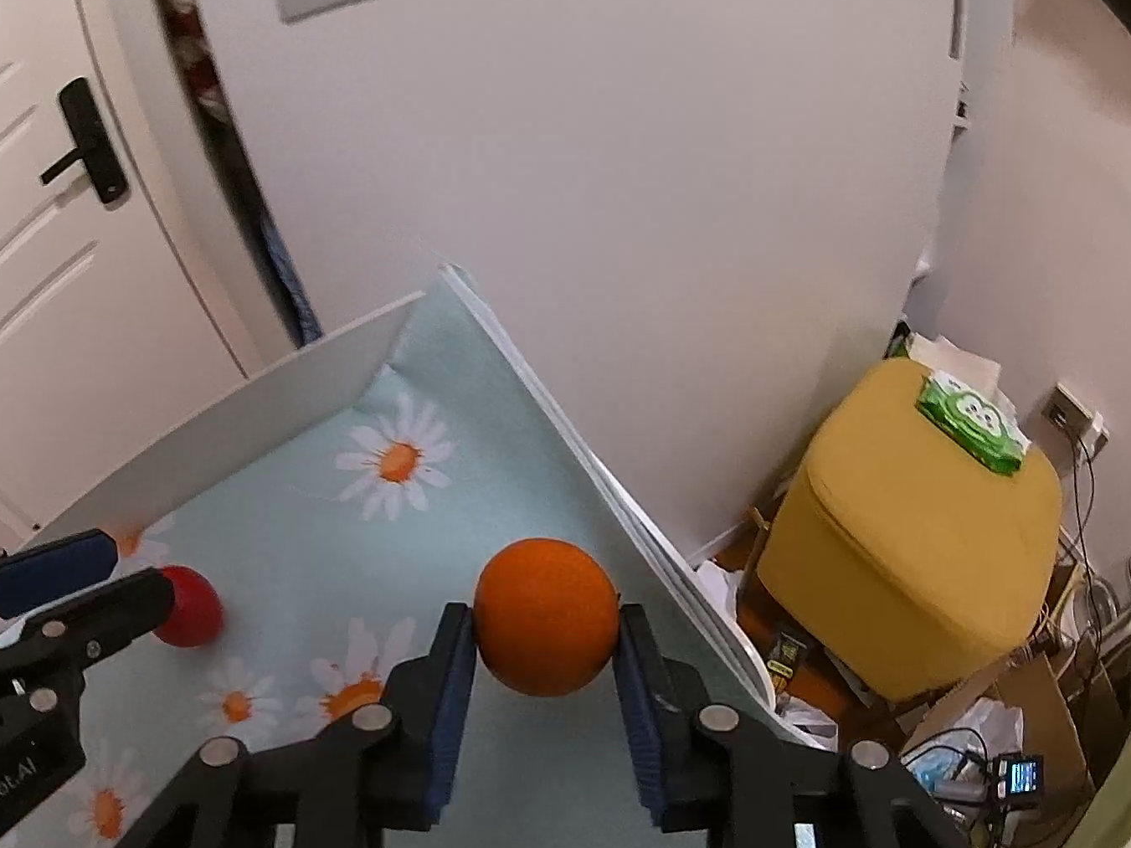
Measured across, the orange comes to 0.032 m.
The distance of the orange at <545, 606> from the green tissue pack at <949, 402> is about 0.745 m.
